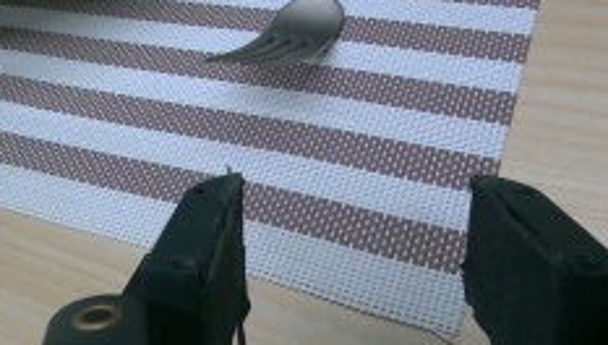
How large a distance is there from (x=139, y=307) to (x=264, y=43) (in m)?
0.125

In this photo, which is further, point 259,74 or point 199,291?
point 259,74

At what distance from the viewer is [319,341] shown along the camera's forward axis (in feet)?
0.432

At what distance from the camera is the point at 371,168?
0.506 ft

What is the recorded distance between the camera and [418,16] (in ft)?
0.596

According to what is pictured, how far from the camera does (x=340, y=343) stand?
13.0cm

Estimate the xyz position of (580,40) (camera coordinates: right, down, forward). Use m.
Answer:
(0.080, -0.038, 0.164)

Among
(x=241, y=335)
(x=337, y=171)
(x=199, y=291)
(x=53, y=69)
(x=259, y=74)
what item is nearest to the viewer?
(x=199, y=291)

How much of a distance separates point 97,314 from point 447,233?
0.093 meters

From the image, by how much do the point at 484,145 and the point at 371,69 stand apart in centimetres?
4.3

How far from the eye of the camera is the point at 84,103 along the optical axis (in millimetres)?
191

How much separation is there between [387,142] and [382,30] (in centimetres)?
4.4

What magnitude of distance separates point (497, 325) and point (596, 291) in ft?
0.076

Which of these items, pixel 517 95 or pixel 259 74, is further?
pixel 259 74

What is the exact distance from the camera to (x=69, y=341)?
6.3 cm

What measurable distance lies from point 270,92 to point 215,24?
0.134 ft

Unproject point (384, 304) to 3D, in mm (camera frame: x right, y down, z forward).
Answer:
(19, 31, 133)

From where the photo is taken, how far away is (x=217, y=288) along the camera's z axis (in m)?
0.076

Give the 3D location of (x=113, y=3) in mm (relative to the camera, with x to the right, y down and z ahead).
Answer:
(-73, -65, 218)

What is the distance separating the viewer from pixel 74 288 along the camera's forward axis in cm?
15.2

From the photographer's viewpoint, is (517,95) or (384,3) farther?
(384,3)

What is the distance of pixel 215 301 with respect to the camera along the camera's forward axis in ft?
0.241

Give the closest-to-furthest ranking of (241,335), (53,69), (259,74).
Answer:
(241,335), (259,74), (53,69)
